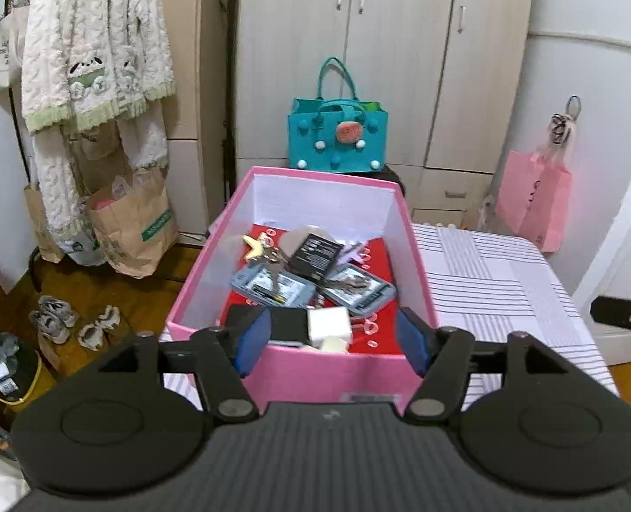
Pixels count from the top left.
**The pink box at [325, 374] or point [343, 292]: which one is farther away from the camera?
A) the pink box at [325, 374] B) point [343, 292]**
B

**Compute the norm of the vector from point [576, 130] to the pink box at [325, 374].
A) 2033mm B) 1067mm C) 559mm D) 293mm**
B

**Range to point [594, 286]?
A) 397mm B) 117mm C) 215mm D) 731mm**
D

**Where along the depth axis is point [133, 215], counting from the camera?
A) 484mm B) 2065mm C) 999mm D) 234mm**
C

